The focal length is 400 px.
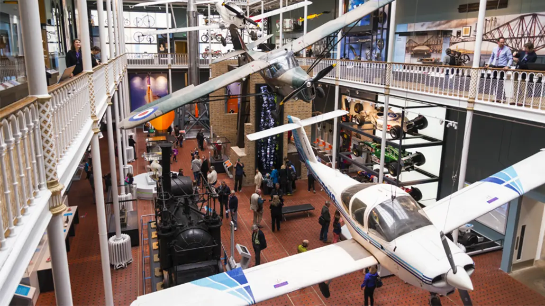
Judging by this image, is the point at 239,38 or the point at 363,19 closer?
the point at 239,38

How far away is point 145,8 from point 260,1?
1119 centimetres

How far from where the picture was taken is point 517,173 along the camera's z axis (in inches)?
377

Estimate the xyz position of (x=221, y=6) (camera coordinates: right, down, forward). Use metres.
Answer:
(-2.35, -6.71, 18.12)

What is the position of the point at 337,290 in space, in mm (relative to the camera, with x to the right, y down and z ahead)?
(1820, 3832, 11070)

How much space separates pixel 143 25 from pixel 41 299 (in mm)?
30602

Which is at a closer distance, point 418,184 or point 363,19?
point 418,184

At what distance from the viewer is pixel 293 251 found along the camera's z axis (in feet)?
42.9

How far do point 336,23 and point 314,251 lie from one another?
6365mm

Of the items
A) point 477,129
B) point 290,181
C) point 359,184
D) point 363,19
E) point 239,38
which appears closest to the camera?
point 359,184

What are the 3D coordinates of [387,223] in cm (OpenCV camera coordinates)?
(229, 140, 787)

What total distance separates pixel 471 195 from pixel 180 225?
715 centimetres

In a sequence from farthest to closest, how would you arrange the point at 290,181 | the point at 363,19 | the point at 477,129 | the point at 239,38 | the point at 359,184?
1. the point at 363,19
2. the point at 290,181
3. the point at 477,129
4. the point at 239,38
5. the point at 359,184

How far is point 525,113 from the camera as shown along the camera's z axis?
1029cm

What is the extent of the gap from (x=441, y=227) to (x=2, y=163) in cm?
803

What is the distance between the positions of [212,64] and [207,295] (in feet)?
55.3

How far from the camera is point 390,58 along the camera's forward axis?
594 inches

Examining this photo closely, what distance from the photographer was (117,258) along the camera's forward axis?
470 inches

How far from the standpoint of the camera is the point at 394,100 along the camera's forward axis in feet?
55.0

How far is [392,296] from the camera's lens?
1083 centimetres

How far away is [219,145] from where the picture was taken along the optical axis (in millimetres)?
22750

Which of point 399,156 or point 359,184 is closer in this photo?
point 359,184

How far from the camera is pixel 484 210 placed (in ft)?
28.5
